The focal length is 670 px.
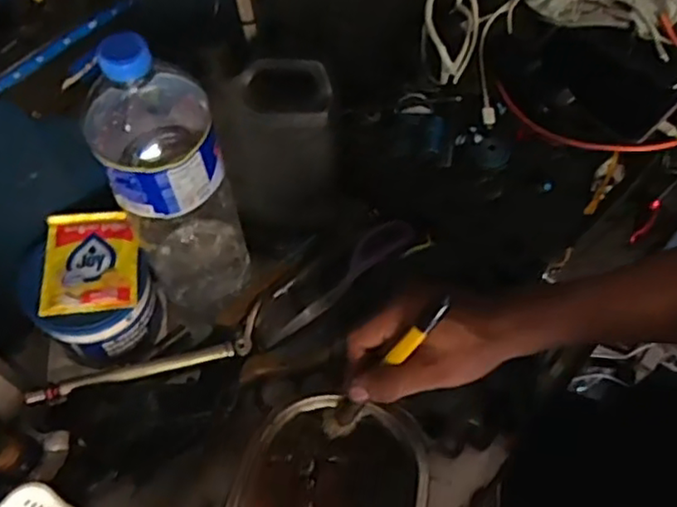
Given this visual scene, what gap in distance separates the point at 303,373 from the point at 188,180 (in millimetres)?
230

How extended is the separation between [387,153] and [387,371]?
26.9 centimetres

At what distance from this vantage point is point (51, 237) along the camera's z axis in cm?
58.6

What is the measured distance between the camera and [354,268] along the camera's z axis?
0.663 metres

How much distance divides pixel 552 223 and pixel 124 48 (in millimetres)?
406

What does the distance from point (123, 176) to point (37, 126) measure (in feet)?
0.381

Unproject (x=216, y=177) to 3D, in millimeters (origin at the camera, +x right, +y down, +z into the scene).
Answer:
(-91, -56, 499)

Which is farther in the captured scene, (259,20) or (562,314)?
(259,20)

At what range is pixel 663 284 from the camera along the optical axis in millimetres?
455

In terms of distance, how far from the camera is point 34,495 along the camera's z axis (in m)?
0.504

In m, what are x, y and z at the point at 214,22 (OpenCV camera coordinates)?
(-0.102, -0.190, 0.551)

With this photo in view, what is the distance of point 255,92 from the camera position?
57.6 cm

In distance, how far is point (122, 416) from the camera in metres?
0.574

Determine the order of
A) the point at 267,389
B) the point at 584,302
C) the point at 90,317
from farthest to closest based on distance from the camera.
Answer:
the point at 267,389 → the point at 90,317 → the point at 584,302

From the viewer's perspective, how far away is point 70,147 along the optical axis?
22.02 inches

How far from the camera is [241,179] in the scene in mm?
630

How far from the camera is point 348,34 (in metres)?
0.687

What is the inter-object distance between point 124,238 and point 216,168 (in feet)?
0.478

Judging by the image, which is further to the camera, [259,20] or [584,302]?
[259,20]

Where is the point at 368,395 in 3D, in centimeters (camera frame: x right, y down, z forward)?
(2.2, 10.3, 48.2)

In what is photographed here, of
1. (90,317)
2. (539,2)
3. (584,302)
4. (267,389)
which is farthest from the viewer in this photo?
(539,2)

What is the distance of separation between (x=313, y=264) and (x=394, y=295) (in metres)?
0.091

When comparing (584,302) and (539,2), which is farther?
(539,2)
